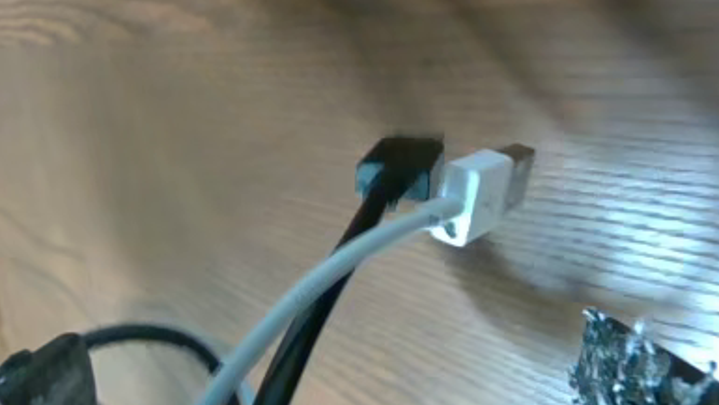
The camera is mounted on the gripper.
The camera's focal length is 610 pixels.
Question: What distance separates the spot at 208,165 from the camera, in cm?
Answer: 32.2 cm

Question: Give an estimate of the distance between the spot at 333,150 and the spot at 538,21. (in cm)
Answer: 10.2 cm

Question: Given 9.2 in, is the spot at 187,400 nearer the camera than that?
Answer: No

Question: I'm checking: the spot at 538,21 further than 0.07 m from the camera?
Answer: Yes

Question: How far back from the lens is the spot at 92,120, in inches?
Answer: 16.4 in

